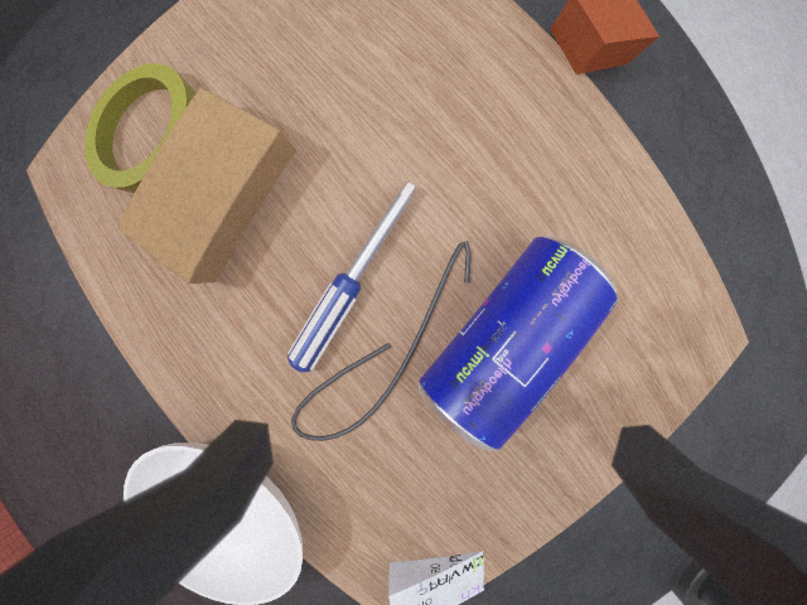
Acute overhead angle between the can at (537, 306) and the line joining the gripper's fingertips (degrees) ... 52°
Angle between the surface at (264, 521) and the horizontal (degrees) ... 6°
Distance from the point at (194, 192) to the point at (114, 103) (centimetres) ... 14.0 cm
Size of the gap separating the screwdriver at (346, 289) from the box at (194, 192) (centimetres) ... 7.2 cm
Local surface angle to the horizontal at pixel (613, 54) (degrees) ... 90°
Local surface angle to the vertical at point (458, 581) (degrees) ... 62°
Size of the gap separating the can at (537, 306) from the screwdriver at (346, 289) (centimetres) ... 6.1 cm
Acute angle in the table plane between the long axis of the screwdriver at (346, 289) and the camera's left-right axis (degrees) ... 57°
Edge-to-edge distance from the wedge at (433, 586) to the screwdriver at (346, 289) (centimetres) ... 17.6 cm
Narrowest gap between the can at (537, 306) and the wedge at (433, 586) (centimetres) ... 12.0 cm
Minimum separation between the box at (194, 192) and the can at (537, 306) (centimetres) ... 15.1 cm
